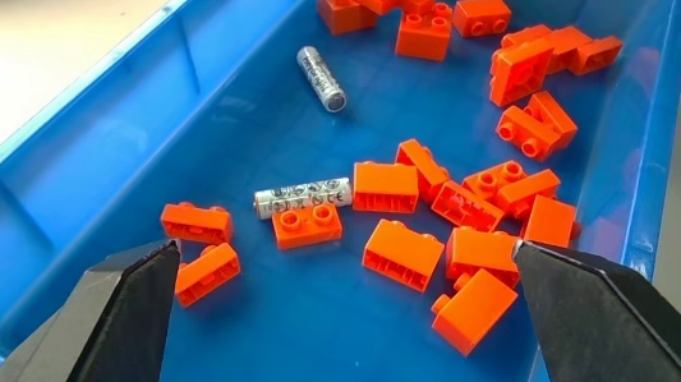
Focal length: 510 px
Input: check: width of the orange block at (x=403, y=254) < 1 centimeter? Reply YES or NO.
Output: NO
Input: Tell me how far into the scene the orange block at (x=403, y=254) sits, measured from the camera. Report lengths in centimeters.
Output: Estimated at 21 centimeters.
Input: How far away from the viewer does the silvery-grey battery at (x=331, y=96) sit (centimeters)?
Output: I'd say 27 centimeters.
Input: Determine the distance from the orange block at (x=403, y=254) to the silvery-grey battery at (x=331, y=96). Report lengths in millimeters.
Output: It's about 102 millimeters.
